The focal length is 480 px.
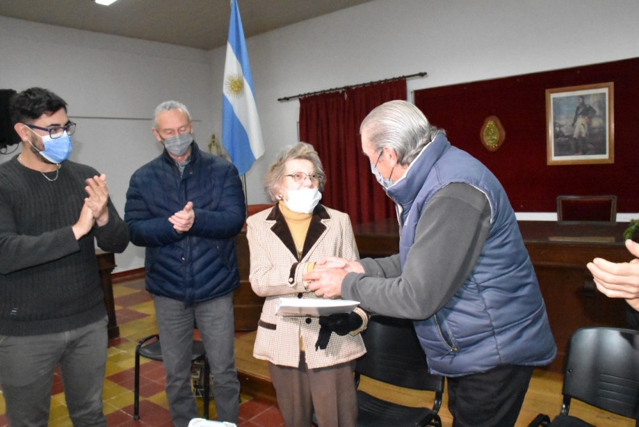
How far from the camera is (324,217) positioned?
202 centimetres

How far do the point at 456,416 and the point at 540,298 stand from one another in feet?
1.45

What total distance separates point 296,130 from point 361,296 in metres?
5.98

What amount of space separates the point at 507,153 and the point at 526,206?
0.61m

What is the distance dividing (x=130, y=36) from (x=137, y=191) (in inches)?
219

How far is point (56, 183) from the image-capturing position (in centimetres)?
188

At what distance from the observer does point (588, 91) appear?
15.8ft

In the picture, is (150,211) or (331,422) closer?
(331,422)

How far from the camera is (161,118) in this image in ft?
7.82

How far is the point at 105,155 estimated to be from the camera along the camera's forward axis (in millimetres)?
6770

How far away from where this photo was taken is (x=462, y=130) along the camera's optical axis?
5621 millimetres

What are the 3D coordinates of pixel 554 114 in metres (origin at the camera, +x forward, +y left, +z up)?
(5.00, -2.43, 1.02)

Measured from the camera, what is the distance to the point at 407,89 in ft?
19.7

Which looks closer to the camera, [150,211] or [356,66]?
[150,211]

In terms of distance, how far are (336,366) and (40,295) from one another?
3.75 feet

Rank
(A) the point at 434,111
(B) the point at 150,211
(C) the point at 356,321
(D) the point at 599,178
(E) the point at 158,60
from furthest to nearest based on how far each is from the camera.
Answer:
1. (E) the point at 158,60
2. (A) the point at 434,111
3. (D) the point at 599,178
4. (B) the point at 150,211
5. (C) the point at 356,321

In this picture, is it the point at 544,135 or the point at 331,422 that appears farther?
the point at 544,135

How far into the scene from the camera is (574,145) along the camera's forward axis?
16.2ft

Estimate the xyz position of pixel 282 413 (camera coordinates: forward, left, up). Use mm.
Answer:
(1932, 149, -796)

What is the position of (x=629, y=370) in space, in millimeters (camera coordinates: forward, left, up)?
(1768, -1132, -572)

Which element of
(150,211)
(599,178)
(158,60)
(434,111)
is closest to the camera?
(150,211)

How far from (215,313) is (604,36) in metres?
4.58

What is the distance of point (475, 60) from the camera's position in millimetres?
5426
